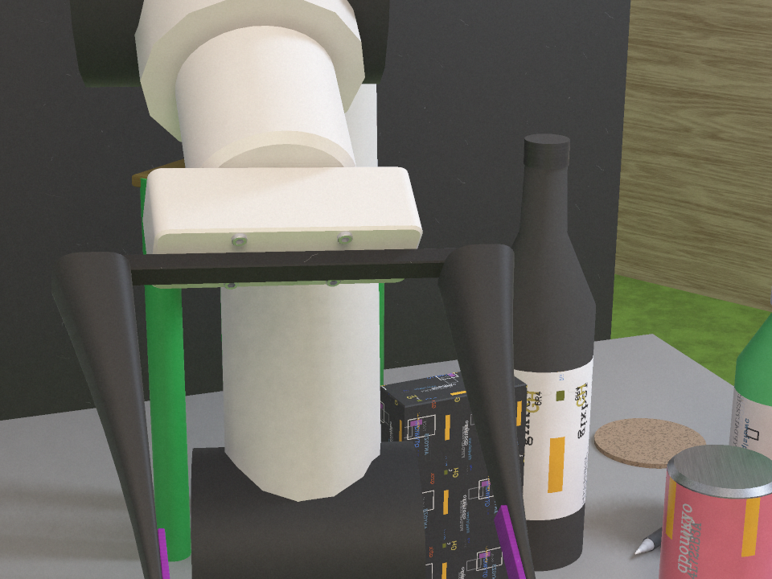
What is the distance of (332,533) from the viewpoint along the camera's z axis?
72.4cm

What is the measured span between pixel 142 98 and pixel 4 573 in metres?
0.486

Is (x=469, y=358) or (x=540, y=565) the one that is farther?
(x=540, y=565)

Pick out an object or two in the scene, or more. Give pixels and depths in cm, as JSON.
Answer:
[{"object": "bottle", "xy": [552, 357], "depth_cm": 100.4}]

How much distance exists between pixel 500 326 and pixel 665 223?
3981mm

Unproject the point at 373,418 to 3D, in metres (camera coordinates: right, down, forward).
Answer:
(-0.006, 0.064, 0.748)

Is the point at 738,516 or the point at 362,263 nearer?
the point at 362,263

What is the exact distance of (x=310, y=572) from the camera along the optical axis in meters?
0.721

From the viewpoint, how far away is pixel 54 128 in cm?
133.9

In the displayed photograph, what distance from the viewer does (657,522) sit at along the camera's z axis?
1.127 meters

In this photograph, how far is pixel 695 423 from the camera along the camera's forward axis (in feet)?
4.267

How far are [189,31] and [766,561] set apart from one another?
0.602m

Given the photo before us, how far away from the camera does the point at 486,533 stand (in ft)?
3.134

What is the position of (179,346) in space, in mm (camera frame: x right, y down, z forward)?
(-140, 38, 1019)

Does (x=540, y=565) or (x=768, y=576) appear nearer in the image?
(x=768, y=576)

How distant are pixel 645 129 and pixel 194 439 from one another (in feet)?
10.700

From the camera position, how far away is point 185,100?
1.666ft

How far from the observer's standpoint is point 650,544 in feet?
3.537
